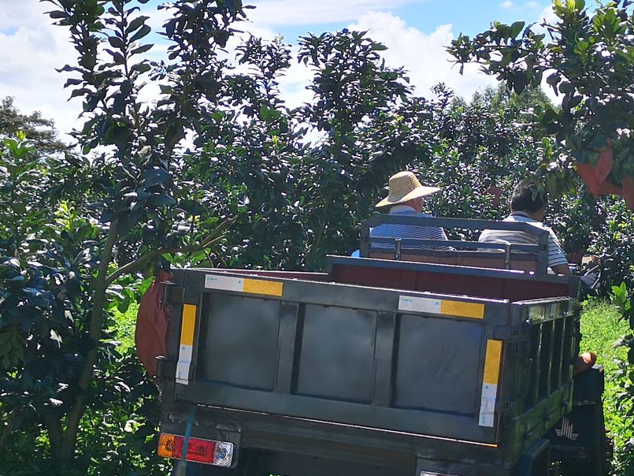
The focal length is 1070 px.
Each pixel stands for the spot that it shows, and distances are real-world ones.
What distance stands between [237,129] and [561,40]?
13.0ft

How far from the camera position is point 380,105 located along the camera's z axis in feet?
36.2

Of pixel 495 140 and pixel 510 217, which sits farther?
pixel 495 140

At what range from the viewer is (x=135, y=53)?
23.8ft

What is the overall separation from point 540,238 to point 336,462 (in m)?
3.07

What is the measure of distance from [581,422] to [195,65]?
3613mm

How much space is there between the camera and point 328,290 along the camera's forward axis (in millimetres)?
4959

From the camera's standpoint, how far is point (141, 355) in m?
7.62

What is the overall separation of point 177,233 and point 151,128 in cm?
74

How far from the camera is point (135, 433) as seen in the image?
770 centimetres

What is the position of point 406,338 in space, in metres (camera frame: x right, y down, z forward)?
(0.41, 0.46, 4.85)

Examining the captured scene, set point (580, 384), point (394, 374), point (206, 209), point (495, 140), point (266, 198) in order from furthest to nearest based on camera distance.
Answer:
point (495, 140) → point (266, 198) → point (206, 209) → point (580, 384) → point (394, 374)

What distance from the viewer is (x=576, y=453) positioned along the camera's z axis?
7.23m

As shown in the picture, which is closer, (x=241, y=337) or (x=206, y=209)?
(x=241, y=337)

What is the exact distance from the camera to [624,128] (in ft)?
24.4

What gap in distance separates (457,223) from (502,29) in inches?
55.7

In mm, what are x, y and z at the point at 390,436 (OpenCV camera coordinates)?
(333, 899, 4810)

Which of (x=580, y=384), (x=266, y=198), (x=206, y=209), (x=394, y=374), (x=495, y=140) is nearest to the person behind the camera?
(x=394, y=374)

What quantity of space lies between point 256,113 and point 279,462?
5944 mm

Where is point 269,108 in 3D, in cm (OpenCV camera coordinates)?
(-46, -127, 1061)

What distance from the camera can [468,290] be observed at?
618cm

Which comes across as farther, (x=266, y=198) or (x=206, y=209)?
(x=266, y=198)

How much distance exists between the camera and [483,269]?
6.30 metres
